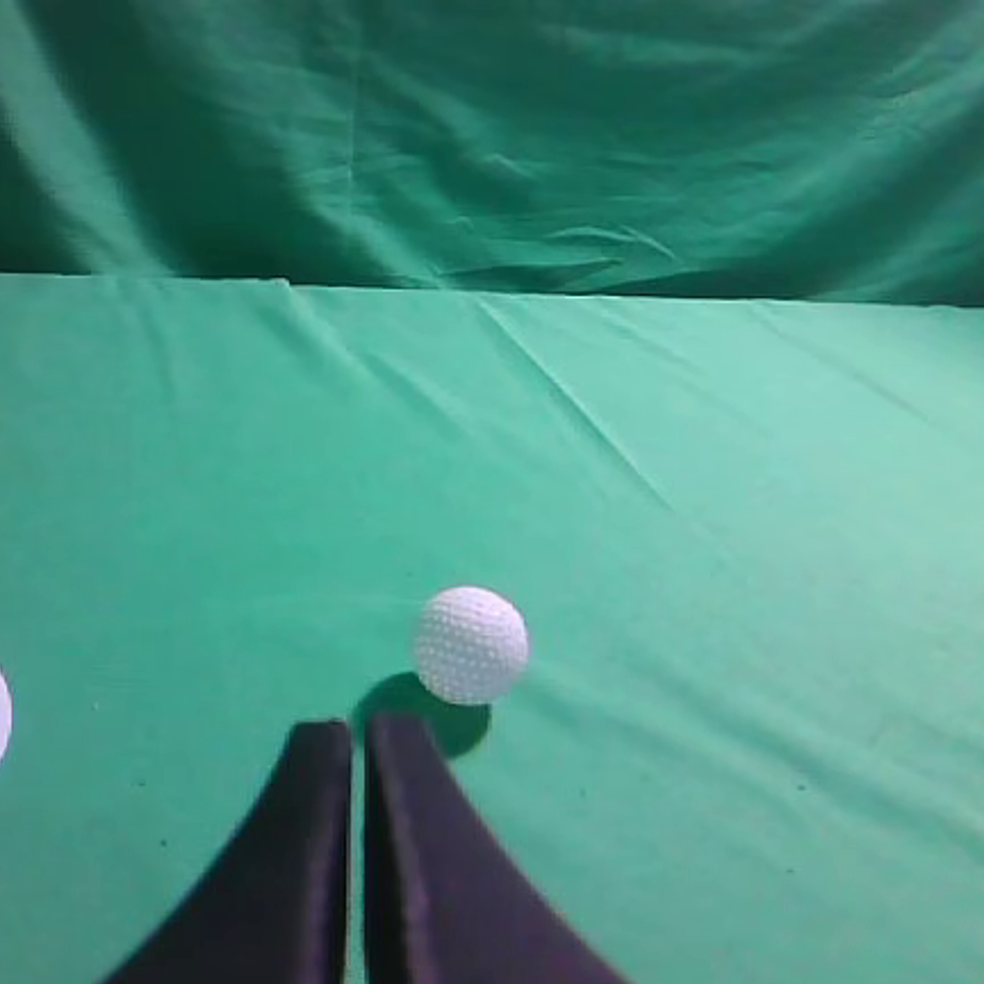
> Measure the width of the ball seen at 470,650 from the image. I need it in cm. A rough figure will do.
about 4cm
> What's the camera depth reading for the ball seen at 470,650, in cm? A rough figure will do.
about 37cm
